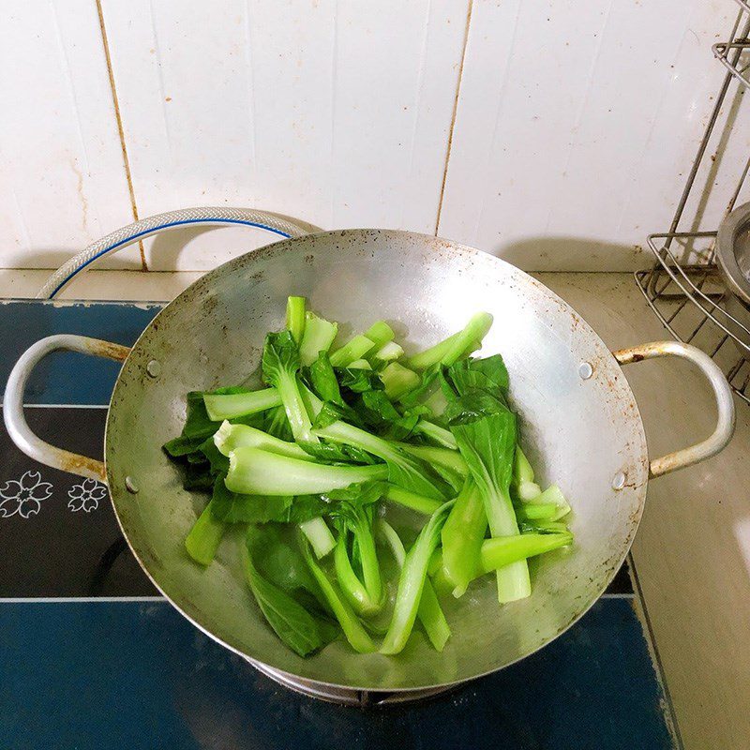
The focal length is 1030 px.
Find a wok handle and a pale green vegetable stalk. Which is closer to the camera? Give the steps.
Wok handle: at (718, 394), depth ≈ 62.3 cm
Pale green vegetable stalk: at (491, 472), depth ≈ 68.8 cm
Comparison: 62.3 < 68.8
Closer to the camera: wok handle
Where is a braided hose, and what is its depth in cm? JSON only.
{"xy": [162, 226], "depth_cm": 83.6}
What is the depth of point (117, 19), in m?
0.75
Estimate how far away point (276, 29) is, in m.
0.76
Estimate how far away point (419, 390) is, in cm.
75.3
